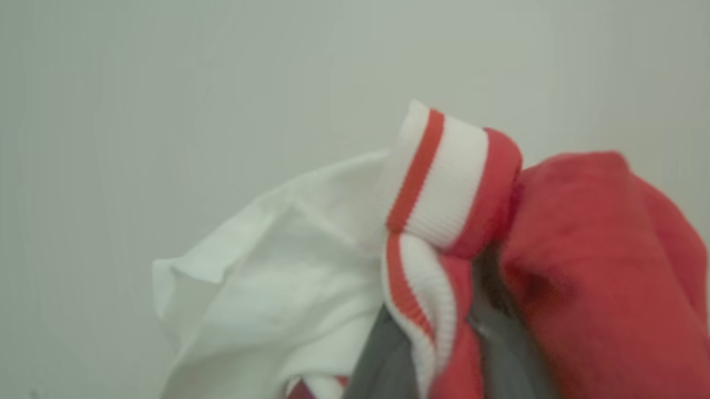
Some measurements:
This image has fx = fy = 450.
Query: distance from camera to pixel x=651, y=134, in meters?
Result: 0.555 meters
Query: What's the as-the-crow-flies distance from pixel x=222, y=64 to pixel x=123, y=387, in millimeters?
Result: 276 millimeters
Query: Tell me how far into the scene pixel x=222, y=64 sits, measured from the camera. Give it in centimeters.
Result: 37.7 centimeters
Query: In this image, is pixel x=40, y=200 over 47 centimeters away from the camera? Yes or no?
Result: No
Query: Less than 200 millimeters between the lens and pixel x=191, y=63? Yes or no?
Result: No
